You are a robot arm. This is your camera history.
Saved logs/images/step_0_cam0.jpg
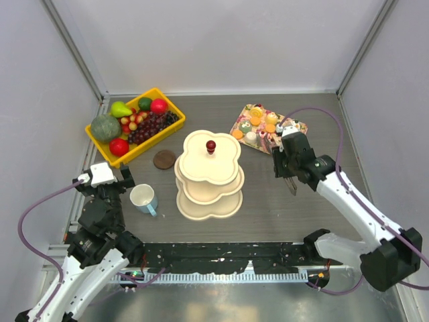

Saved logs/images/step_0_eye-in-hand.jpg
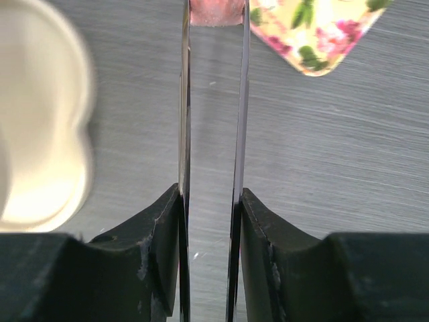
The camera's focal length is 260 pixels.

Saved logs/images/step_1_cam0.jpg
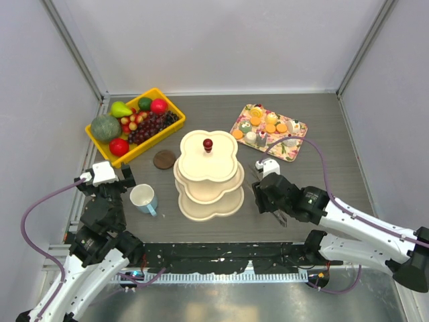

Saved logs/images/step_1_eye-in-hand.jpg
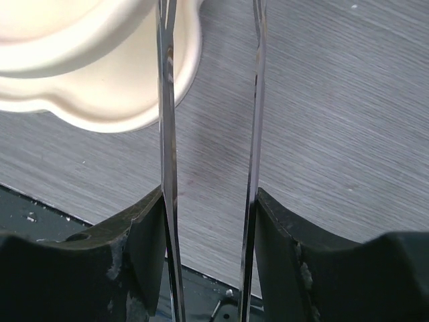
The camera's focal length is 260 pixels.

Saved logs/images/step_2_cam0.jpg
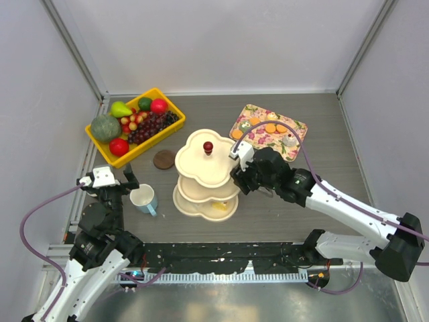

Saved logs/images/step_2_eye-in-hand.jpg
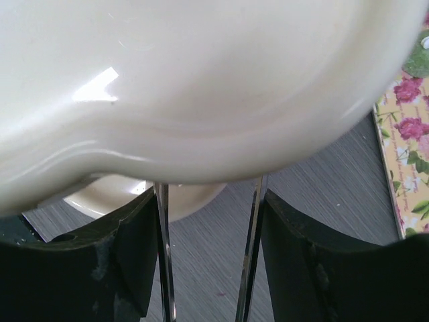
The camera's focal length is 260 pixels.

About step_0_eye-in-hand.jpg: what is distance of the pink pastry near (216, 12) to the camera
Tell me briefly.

The depth of the pink pastry near (216, 12) is 17.3 centimetres.

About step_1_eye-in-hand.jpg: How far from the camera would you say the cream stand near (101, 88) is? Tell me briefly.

The z-distance from the camera to the cream stand near (101, 88) is 24.1 centimetres.

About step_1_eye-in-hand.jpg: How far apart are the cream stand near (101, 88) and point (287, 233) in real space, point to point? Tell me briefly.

The direct distance between the cream stand near (101, 88) and point (287, 233) works out to 22.4 centimetres.

